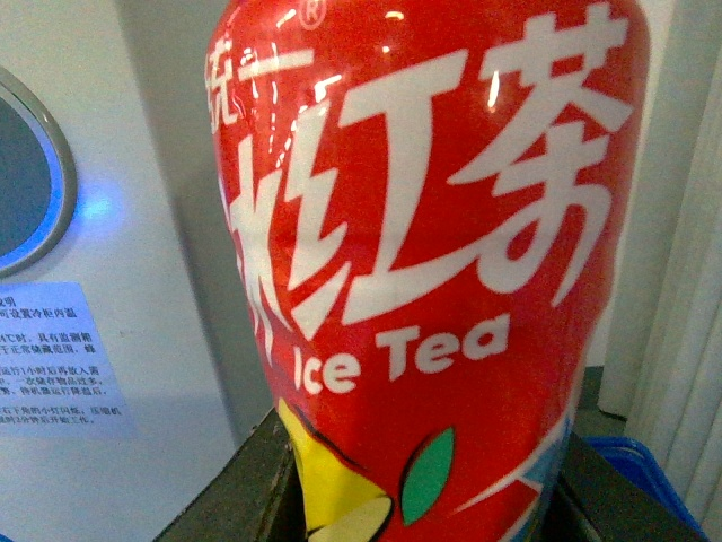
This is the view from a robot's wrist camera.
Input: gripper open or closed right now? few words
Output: closed around the item
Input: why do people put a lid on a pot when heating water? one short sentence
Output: A lid traps heat and steam, so the water boils sooner.
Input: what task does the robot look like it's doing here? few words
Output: picking up or moving a packaged item
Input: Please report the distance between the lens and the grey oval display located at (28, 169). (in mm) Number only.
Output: 131
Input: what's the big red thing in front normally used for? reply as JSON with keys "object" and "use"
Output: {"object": "ice tea", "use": "drinking as a refreshment"}
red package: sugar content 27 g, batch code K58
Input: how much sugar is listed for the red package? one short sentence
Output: The red package is listed as having 27 g of sugar.
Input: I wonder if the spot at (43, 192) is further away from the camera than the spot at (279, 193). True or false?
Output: true
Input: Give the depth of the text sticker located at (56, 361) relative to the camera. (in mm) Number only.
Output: 164
